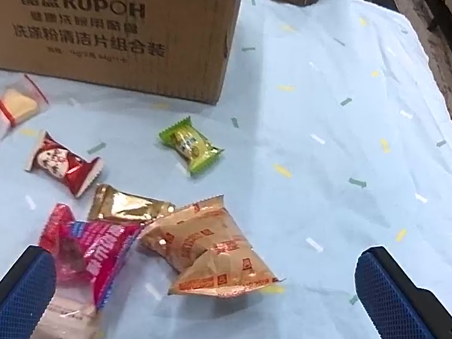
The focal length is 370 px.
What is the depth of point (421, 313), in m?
0.071
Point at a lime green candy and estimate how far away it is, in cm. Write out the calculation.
Pixel: (182, 136)
Edge pixels: (173, 125), (209, 165)
Apparent span = sqrt((209 - 173)**2 + (165 - 125)**2) = 54 px
True span ~ 4.2 cm
Depth = focal length * true span / apparent span = 370 * 4.2 / 54 = 28.8 cm
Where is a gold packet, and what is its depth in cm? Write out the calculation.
Pixel: (112, 203)
Edge pixels: (92, 201), (175, 209)
Apparent span = sqrt((175 - 92)**2 + (209 - 201)**2) = 83 px
True span ~ 5.8 cm
Depth = focal length * true span / apparent span = 370 * 5.8 / 83 = 25.9 cm
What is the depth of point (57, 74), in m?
0.312
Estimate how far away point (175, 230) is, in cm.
22.3
